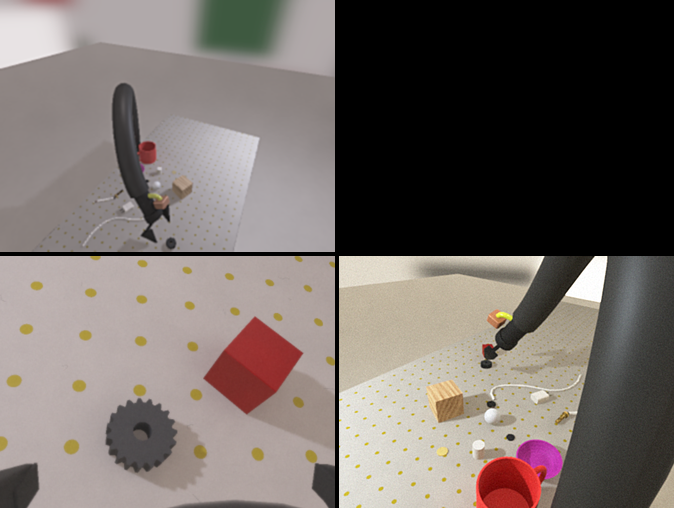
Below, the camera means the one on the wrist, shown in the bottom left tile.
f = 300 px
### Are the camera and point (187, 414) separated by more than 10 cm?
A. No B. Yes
B

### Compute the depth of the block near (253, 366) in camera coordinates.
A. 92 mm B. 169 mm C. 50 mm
B

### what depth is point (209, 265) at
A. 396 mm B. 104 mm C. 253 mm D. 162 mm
C

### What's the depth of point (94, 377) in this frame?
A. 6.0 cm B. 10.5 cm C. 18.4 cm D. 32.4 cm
C

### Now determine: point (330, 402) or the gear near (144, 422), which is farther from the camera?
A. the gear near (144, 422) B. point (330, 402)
B

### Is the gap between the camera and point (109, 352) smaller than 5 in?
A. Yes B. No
B

